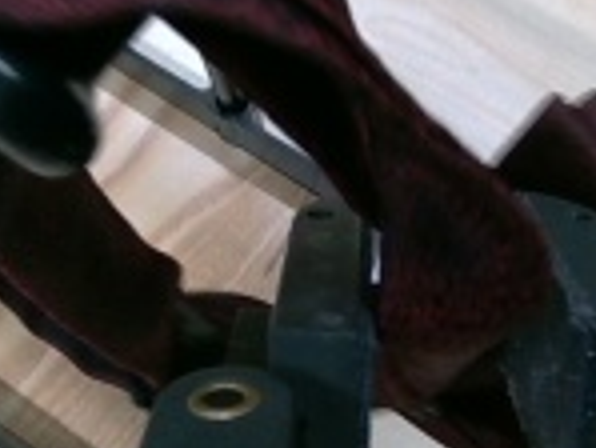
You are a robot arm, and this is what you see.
how far away is the spot at pixel (498, 110) from the camera in this shot
about 25.9 cm
Please tell me the depth of the spot at pixel (114, 118) as seen from the camera.
about 25.0 cm
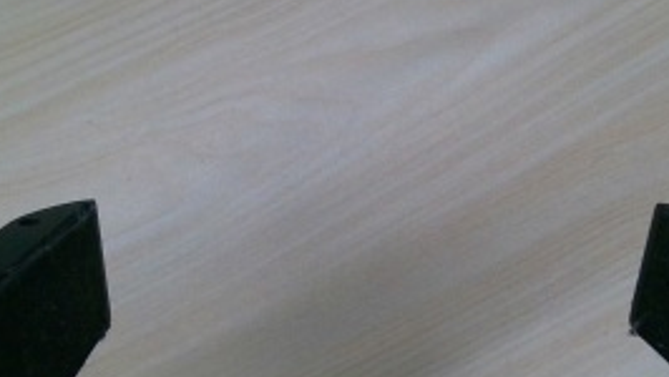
how far away is the spot at pixel (637, 33) from the camera in this shot
about 20.6 cm
Please tell me the depth of the spot at pixel (355, 242) as seen from the camera.
about 18.7 cm
